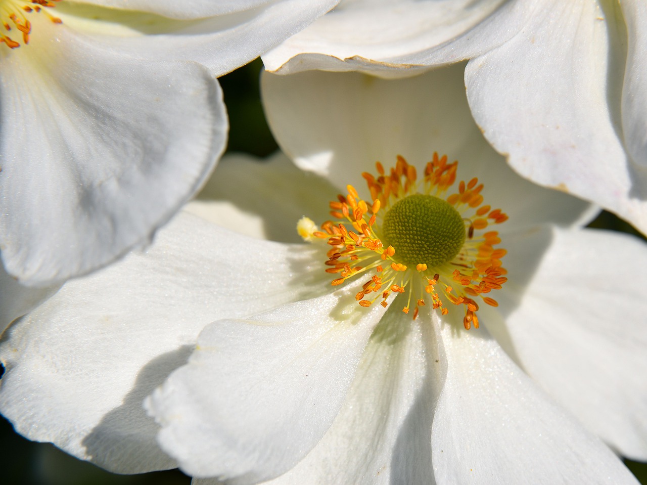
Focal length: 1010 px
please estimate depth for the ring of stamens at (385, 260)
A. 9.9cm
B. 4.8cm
A
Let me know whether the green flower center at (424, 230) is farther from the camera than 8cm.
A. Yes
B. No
A
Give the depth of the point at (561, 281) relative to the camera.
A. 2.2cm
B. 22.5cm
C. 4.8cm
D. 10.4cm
D
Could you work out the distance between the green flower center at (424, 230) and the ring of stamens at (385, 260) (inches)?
0.2in
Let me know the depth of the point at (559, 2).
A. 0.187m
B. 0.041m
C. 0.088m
C
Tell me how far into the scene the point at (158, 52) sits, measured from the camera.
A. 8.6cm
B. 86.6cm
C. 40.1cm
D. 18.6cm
A
